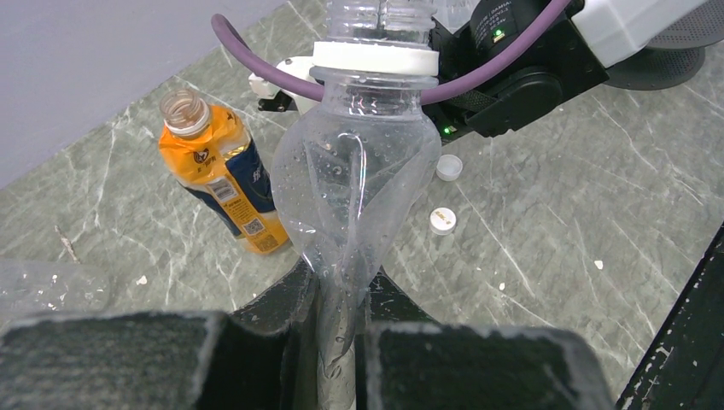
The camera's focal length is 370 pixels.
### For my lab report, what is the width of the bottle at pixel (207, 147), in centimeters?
Maybe 6.4 centimeters.

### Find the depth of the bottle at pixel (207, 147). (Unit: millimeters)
Roughly 273 millimeters from the viewpoint.

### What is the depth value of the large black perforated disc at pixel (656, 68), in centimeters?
The camera is 50.2 centimeters from the large black perforated disc at pixel (656, 68).

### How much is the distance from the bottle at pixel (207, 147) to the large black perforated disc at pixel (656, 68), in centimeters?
They're about 58.8 centimeters apart.

